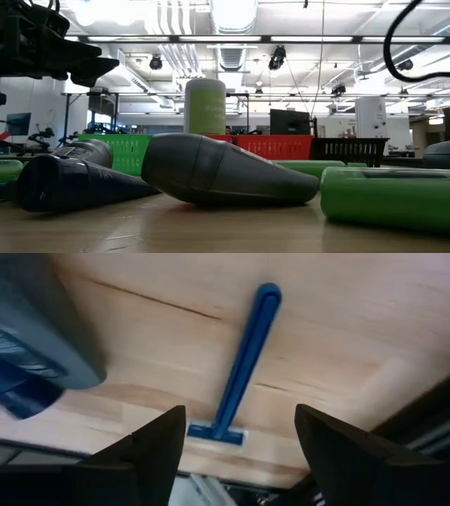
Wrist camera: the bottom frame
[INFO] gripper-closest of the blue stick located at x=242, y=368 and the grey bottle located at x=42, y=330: blue stick
